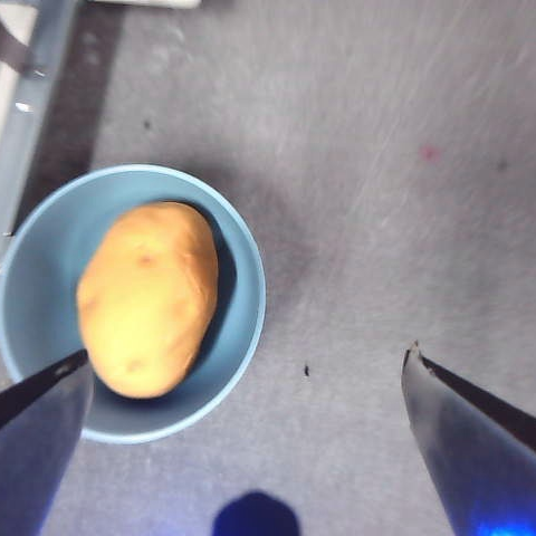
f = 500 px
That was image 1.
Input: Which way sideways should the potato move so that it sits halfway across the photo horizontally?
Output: right
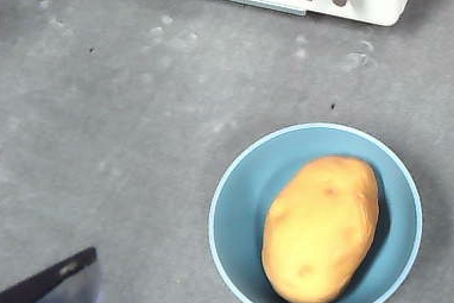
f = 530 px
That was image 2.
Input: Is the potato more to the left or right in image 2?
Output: right
